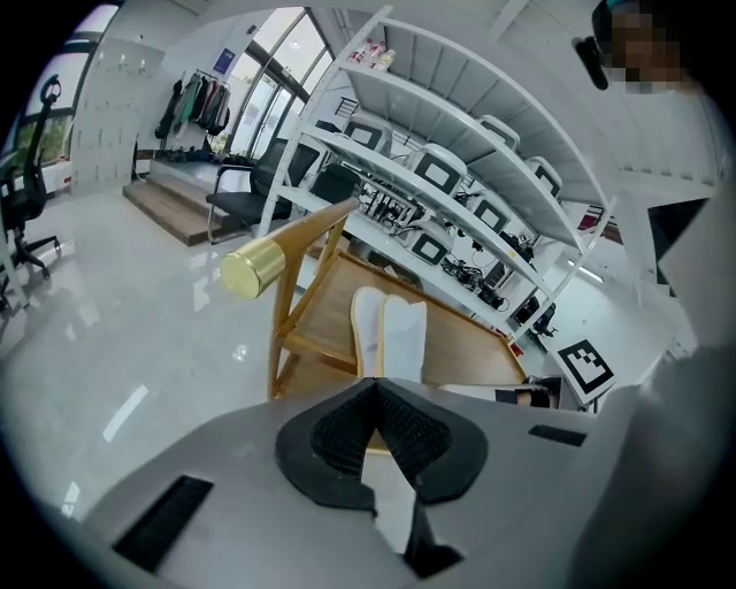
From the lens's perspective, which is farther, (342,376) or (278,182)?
(278,182)

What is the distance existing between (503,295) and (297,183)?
6.680 ft

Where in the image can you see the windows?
(270, 98)

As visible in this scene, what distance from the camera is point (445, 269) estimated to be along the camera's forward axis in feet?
4.31

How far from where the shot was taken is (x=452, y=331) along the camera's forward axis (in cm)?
42.0

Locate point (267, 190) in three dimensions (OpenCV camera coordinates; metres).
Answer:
(-0.875, -0.872, 1.204)

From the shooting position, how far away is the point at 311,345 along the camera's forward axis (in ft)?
0.65

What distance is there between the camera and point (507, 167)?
28.51 inches

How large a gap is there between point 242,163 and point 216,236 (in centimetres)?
353.9

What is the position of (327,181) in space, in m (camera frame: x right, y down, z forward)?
(-0.294, -0.743, 1.007)

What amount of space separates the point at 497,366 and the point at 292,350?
0.49 metres

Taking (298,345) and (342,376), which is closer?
(298,345)

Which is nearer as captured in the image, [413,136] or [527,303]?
[413,136]

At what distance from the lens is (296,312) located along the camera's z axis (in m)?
0.23

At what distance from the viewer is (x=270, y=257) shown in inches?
3.65

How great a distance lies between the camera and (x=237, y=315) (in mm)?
876

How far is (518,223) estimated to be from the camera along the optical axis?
138.3 centimetres

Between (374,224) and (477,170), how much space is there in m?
0.91
